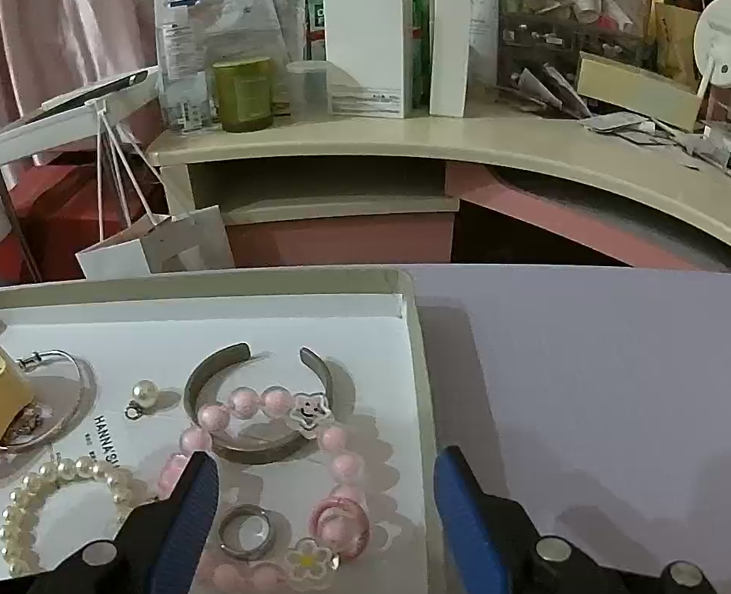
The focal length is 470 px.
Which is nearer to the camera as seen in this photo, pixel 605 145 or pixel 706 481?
pixel 706 481

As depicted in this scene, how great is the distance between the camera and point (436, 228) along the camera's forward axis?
0.65 m

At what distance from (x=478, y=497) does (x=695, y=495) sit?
0.14 m

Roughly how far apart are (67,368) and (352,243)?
468 mm

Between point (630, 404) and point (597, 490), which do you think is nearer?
point (597, 490)

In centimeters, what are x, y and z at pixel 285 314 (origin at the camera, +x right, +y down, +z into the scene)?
(-4.3, 0.9, 25.3)

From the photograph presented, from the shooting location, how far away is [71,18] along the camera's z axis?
0.69 meters

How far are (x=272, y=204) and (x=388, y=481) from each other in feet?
1.64

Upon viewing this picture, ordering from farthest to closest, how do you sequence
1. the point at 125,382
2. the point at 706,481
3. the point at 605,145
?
the point at 605,145 → the point at 125,382 → the point at 706,481

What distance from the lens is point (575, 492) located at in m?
0.17

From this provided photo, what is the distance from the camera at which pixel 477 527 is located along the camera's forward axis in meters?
0.08

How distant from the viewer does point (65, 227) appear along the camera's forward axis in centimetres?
56.3

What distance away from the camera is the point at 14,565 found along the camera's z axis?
0.409 feet

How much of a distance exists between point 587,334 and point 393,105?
473mm

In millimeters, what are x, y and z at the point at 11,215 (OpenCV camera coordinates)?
(-492, -128, 527)

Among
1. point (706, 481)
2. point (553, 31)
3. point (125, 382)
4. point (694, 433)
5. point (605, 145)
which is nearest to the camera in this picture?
point (706, 481)

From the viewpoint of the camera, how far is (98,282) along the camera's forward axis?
0.817ft

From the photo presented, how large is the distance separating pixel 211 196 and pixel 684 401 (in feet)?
1.89

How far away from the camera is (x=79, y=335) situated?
0.810ft

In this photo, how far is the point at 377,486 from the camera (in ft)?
0.56

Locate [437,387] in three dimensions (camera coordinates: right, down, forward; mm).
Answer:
(33, 41, 214)

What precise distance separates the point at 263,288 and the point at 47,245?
52.6cm

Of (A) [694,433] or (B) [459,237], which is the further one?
(B) [459,237]
